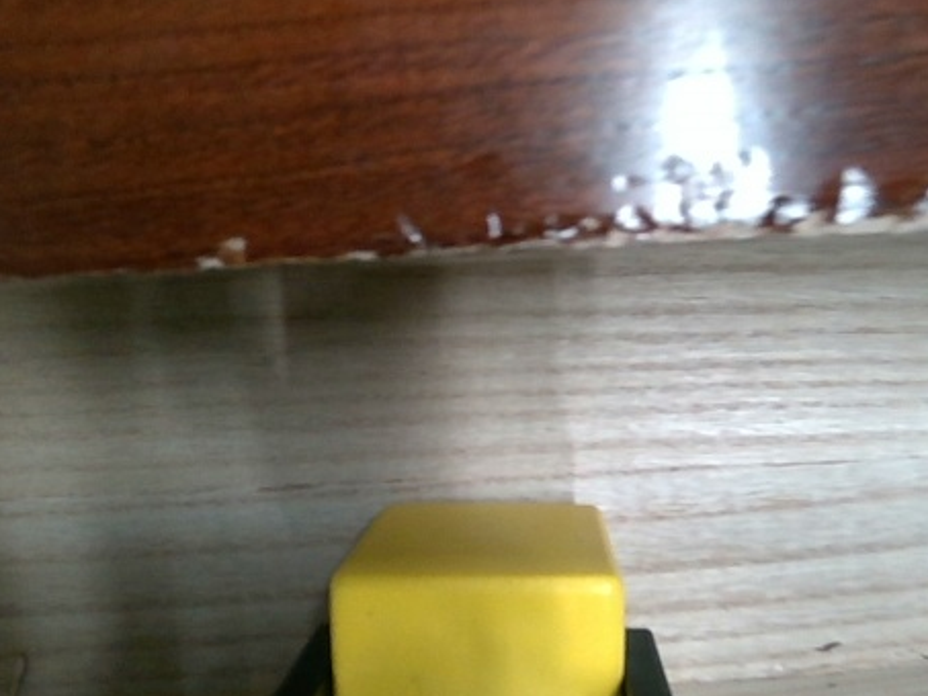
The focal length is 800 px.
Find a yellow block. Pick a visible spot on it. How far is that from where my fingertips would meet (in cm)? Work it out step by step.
Where the fingertips would meet: pixel (489, 672), depth ≈ 16.4 cm
Yellow block: pixel (476, 611), depth ≈ 13.5 cm
Ahead = object depth − fingertip depth = 13.5 − 16.4 = -2.9 cm
Right of the fingertips ≈ 0.0 cm
Down from the fingertips ≈ -2.1 cm
Total distance = √(ahead² + right² + down²) = √((-2.9)² + 0.0² + (-2.1)²) = 3.6 cm
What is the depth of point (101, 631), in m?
0.19
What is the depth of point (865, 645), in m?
0.20
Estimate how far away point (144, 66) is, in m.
0.10
